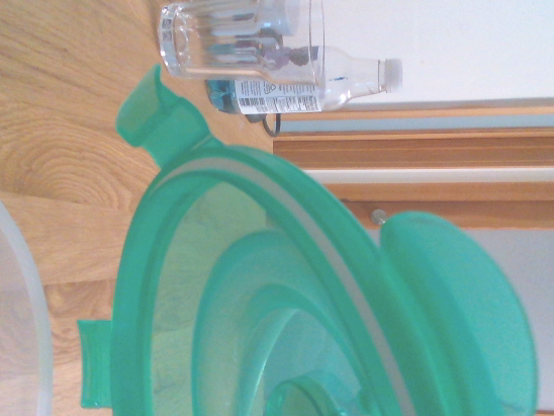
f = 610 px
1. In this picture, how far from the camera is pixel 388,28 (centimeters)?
102.4
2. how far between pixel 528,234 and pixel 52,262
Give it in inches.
98.2
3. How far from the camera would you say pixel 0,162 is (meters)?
0.345
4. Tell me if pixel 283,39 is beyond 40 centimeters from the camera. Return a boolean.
True
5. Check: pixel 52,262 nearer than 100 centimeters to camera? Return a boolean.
True
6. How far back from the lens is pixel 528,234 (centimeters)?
257.7
